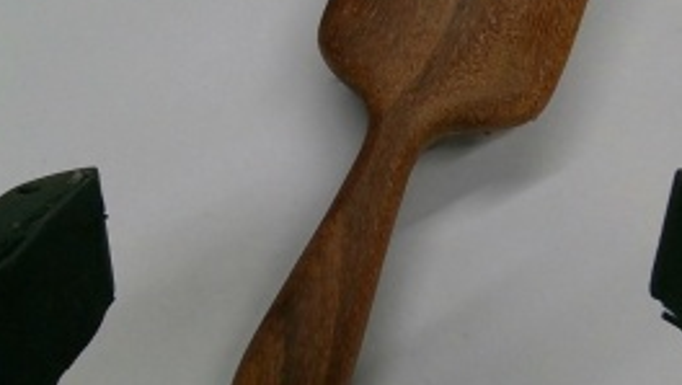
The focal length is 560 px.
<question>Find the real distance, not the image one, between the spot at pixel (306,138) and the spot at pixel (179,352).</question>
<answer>Approximately 8.6 centimeters.</answer>
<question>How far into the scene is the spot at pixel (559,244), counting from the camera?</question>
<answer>Approximately 18.7 centimeters.</answer>
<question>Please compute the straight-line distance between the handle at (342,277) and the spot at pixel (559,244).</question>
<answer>Approximately 7.8 centimeters.</answer>
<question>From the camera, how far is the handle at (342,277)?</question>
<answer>Approximately 15.9 centimeters.</answer>
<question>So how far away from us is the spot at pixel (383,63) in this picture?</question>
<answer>Approximately 17.8 centimeters.</answer>
